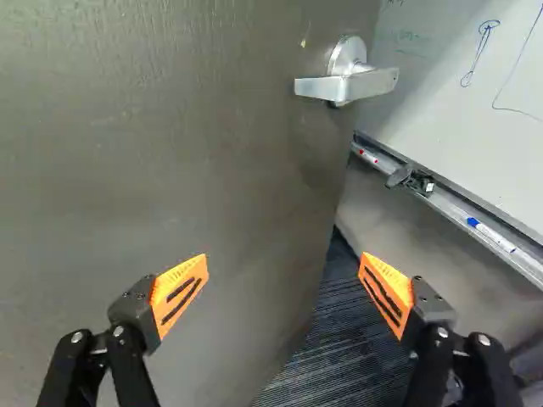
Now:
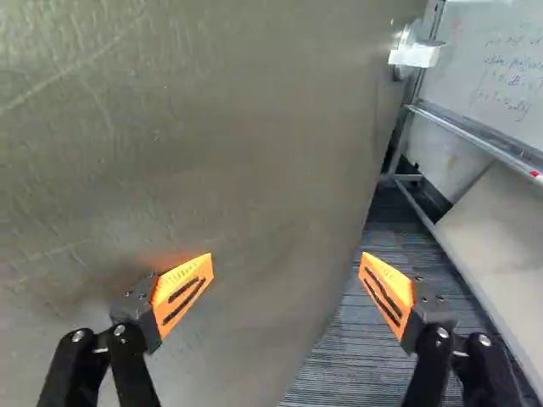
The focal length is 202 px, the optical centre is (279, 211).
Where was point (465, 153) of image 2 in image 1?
hidden
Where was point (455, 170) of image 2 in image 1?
hidden
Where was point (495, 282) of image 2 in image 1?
[365, 238]
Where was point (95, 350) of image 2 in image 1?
on the gripper
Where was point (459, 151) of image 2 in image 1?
hidden
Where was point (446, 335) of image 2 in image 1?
on the gripper
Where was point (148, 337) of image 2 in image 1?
on the gripper
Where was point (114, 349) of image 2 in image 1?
on the gripper
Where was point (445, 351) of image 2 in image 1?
on the gripper
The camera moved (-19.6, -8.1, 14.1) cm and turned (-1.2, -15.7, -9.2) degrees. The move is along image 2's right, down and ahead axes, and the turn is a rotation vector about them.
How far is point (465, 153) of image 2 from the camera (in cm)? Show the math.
Same point in image 1: hidden, so can't triangulate
Estimated depth ≈ 129.4 cm
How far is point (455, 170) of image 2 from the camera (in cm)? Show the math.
Same point in image 1: hidden, so can't triangulate
Estimated depth ≈ 139.5 cm
